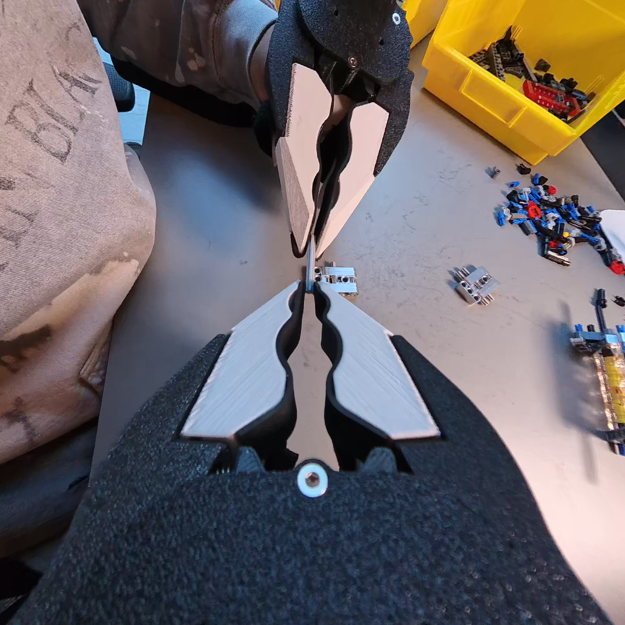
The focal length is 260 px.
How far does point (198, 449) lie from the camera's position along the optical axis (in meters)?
0.061

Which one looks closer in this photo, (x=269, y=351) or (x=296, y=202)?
(x=269, y=351)

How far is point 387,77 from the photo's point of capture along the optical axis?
0.159 meters

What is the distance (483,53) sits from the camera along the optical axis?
16.47 inches

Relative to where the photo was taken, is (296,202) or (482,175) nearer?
(296,202)

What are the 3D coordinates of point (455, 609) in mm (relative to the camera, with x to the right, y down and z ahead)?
(21, 43, 38)

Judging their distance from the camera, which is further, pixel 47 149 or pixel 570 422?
pixel 570 422

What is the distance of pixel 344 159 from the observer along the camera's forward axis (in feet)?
0.521

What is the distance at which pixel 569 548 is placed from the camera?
0.177 meters

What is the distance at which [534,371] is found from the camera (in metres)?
0.226

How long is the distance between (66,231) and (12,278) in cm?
3.4

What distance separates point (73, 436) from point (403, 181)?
1.196 ft

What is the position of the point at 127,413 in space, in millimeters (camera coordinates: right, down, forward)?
(-117, 64, 165)

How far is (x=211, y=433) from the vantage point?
6.4 cm

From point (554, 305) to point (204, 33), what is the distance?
0.391 metres

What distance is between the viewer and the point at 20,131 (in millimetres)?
126

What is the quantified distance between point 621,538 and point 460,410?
0.826 feet

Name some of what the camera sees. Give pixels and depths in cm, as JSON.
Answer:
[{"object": "yellow bin", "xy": [527, 84], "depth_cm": 39.4}, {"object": "partly built model", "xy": [602, 372], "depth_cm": 23.2}, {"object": "small grey holed brick assembly", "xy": [338, 280], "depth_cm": 22.3}]
